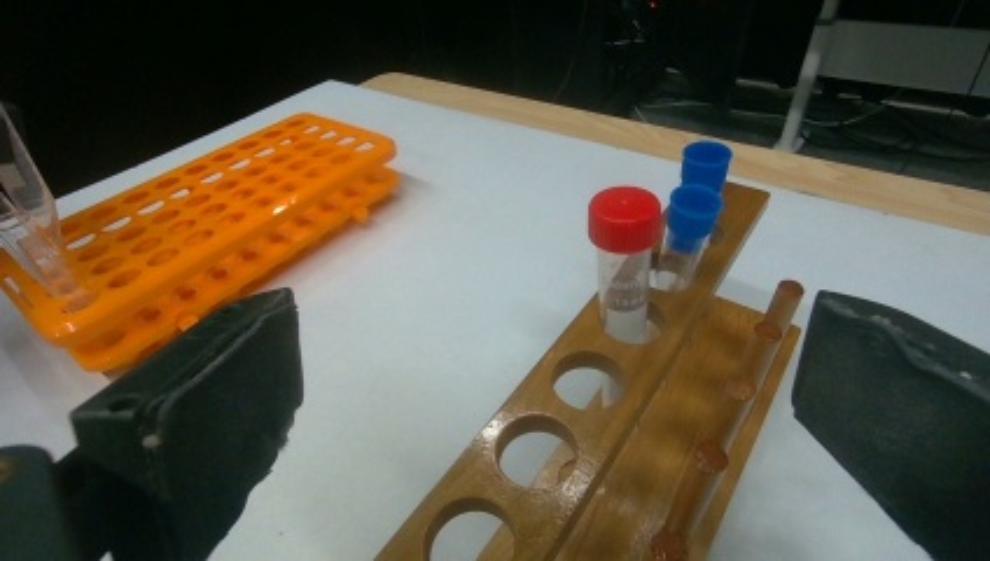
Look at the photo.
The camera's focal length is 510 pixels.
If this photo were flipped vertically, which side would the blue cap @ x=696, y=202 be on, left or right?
right
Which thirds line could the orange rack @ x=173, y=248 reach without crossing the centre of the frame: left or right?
left
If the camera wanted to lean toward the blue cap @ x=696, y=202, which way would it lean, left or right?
right
